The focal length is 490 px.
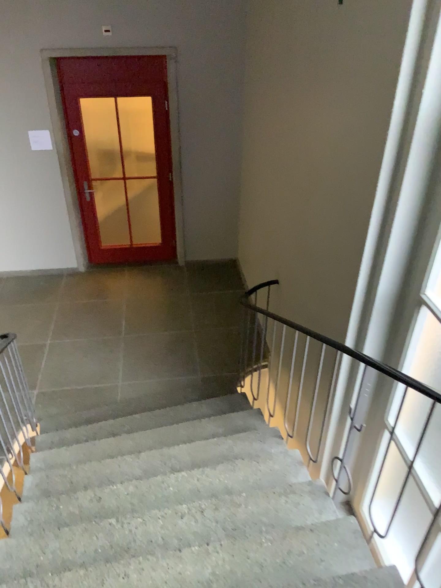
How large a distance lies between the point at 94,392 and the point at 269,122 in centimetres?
277

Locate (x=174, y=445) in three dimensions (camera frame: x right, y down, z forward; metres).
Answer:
(-0.29, 1.02, 3.16)

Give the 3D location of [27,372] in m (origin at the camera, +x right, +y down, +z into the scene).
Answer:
(-1.72, 0.75, 4.37)

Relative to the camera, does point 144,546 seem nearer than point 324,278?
Yes

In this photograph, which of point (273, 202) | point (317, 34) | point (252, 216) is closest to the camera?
point (317, 34)

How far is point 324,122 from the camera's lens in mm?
2830

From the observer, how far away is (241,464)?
9.45 ft

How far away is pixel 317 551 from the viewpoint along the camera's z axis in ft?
6.78

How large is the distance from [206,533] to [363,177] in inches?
72.2

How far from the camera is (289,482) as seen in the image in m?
2.66

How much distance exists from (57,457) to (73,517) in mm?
814

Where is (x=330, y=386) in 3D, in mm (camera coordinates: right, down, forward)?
(611, 540, 2688)

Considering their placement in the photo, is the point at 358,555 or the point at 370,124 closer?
the point at 358,555

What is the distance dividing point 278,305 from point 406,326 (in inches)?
68.4

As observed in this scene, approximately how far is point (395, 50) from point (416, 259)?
36.9 inches

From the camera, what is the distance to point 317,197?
307 centimetres

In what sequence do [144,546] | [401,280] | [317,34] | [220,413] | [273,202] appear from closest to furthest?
1. [144,546]
2. [401,280]
3. [317,34]
4. [220,413]
5. [273,202]

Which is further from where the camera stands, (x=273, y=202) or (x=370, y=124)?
(x=273, y=202)

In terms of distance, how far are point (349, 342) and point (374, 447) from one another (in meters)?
0.77

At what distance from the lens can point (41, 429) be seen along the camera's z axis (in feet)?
12.1

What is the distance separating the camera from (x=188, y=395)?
4.23 m

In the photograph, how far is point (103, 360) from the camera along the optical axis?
4.66 metres

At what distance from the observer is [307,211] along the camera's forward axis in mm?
3277
